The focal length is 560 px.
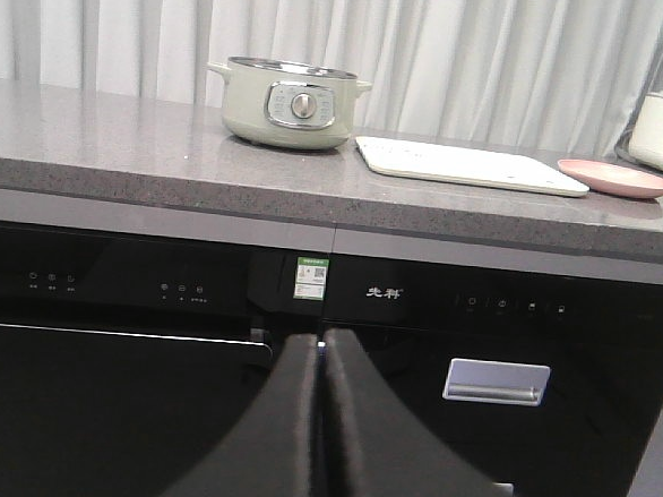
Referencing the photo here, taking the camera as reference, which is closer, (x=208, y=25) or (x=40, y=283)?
(x=40, y=283)

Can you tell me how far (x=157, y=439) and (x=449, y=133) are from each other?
0.965m

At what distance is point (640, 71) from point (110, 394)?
4.479 feet

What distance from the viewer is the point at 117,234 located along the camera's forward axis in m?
0.755

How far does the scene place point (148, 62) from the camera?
128.8 centimetres

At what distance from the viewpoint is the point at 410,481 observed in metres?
0.067

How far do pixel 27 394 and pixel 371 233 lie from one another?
55.6cm

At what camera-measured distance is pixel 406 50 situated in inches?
51.93

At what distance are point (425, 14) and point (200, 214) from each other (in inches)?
32.50

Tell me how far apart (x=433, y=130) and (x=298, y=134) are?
55.2cm

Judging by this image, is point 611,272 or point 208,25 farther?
point 208,25

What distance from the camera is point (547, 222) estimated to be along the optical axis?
0.797m

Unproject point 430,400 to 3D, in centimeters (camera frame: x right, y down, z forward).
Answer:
(15.8, 24.2, 91.3)

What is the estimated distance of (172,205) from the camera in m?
0.743

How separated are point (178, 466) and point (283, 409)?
0.911 m

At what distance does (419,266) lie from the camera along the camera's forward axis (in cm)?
82.3

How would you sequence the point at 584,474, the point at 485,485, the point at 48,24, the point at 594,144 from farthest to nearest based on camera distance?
the point at 594,144
the point at 48,24
the point at 584,474
the point at 485,485

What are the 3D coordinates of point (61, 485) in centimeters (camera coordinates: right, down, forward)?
(-42.7, 37.4, 89.6)

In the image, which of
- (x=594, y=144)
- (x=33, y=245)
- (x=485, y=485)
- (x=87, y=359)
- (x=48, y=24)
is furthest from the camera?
(x=594, y=144)

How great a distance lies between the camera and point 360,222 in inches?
30.55

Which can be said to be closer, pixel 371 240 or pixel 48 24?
pixel 371 240

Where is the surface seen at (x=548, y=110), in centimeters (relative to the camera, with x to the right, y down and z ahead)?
(53.9, -34.5, 140.7)

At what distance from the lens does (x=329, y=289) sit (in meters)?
0.822
